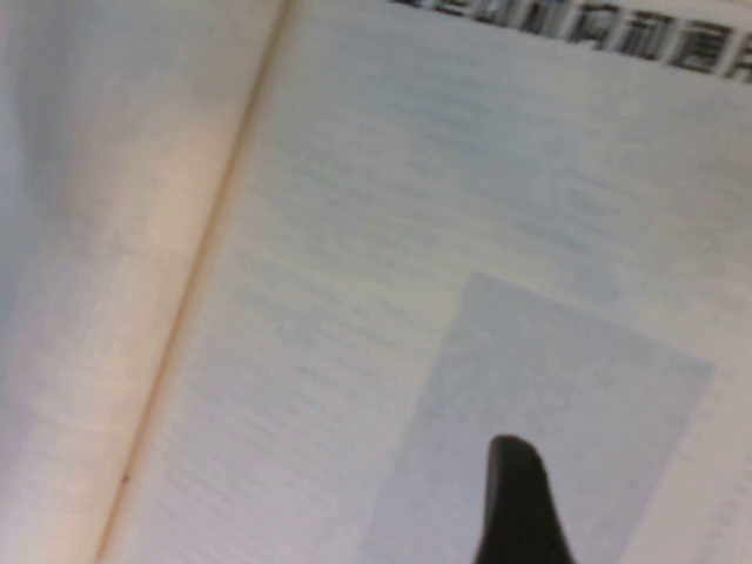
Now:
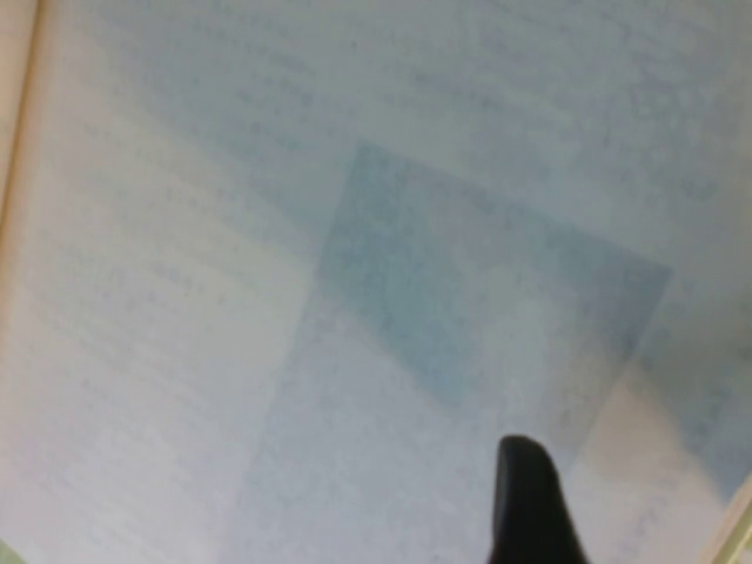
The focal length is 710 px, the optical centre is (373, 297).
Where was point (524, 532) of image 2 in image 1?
on the gripper
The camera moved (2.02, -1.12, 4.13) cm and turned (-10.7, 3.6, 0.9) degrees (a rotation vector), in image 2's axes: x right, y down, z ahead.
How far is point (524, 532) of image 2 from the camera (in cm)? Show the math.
In image 1: it moves with the camera, so can't triangulate
Estimated depth ≈ 8.7 cm
